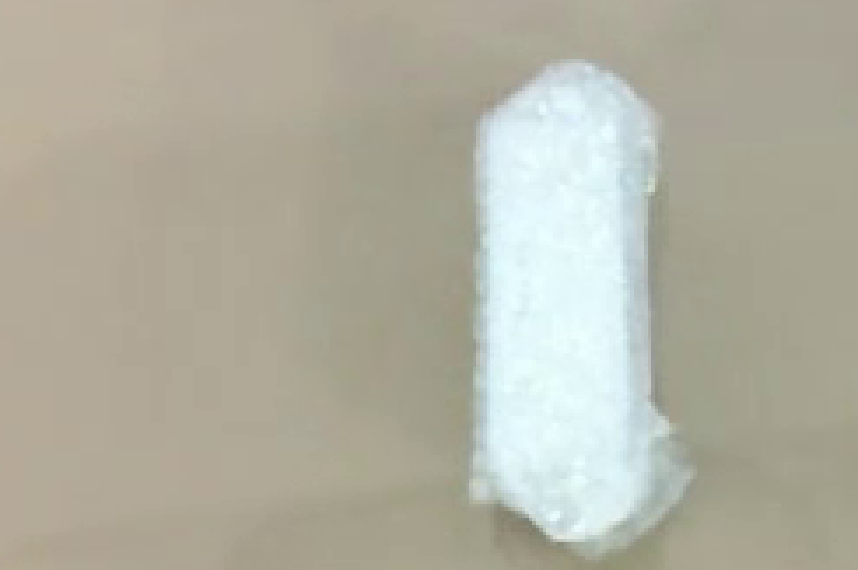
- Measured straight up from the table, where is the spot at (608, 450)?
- ~0.08 m
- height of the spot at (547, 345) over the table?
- ~0.08 m
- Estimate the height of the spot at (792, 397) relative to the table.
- ~0.00 m
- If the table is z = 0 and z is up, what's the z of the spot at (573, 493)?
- ~0.08 m
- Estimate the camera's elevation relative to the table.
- ~0.48 m
